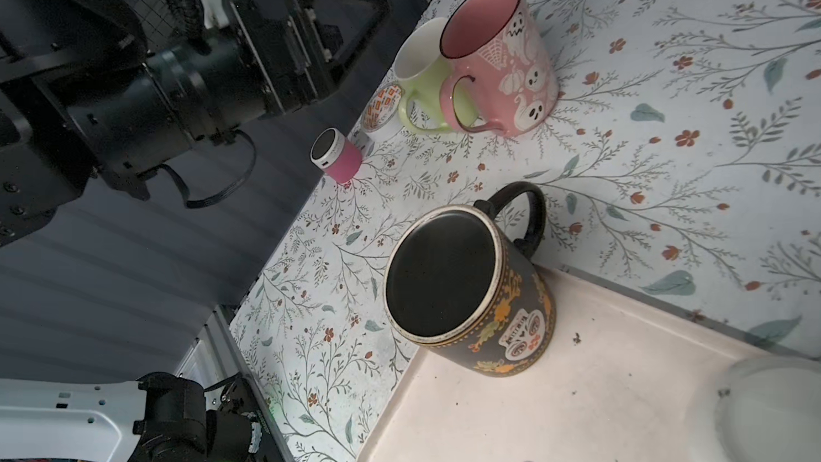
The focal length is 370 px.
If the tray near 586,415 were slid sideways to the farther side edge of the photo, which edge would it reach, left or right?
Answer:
left
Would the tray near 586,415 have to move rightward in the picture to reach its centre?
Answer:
no
